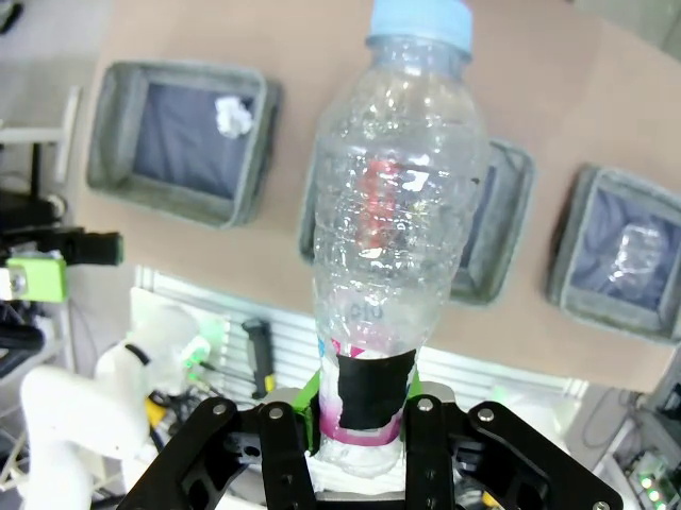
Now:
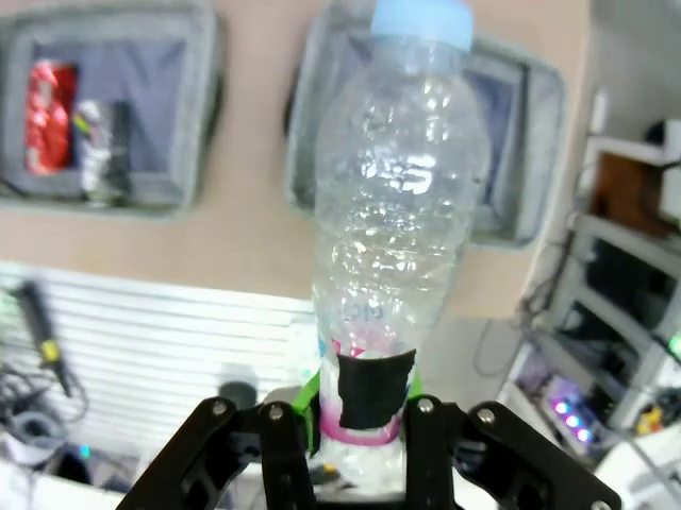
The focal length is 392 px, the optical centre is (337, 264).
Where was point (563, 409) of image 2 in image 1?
[648, 484]
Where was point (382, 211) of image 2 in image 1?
moved
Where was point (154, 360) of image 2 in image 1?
hidden
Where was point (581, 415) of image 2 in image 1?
[662, 491]
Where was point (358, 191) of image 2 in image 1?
moved
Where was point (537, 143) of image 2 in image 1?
out of view
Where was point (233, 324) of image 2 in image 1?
[447, 381]
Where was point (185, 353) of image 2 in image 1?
hidden
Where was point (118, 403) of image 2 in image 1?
hidden
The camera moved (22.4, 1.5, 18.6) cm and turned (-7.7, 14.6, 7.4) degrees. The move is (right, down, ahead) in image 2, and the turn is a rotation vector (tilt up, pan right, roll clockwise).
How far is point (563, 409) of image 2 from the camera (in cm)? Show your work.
Same point in image 1: (648, 484)
Lens distortion: too large to triangulate
Estimated depth ≈ 182.6 cm
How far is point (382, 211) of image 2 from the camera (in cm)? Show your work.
Same point in image 1: it moved, so can't triangulate
Estimated depth ≈ 8.7 cm
